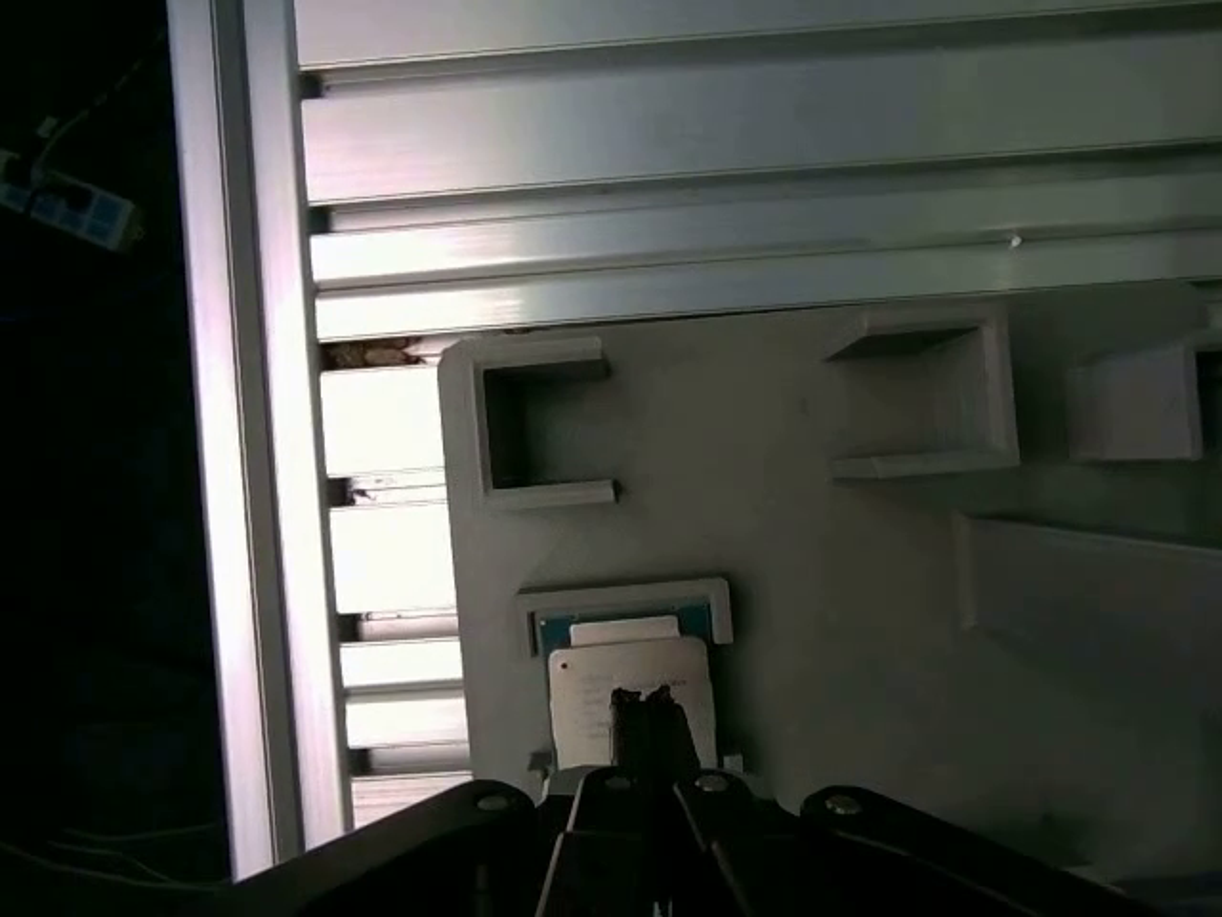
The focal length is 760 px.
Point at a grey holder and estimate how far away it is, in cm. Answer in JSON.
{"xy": [927, 390], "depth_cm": 20.9}
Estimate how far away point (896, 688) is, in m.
0.21
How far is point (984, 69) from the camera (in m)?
0.21
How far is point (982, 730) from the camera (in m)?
0.21
